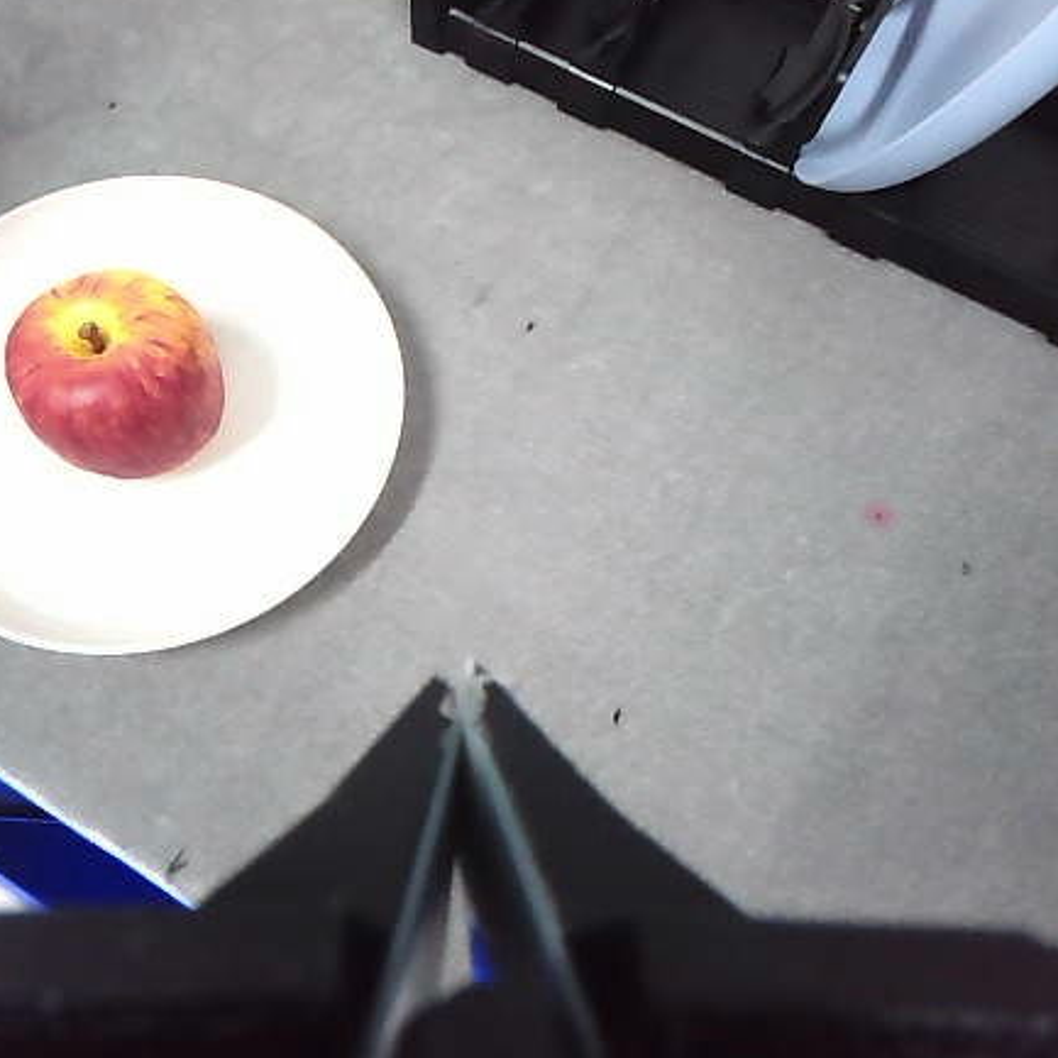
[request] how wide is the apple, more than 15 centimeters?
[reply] no
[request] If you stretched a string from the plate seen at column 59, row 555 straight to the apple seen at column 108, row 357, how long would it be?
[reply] 9.2 centimeters
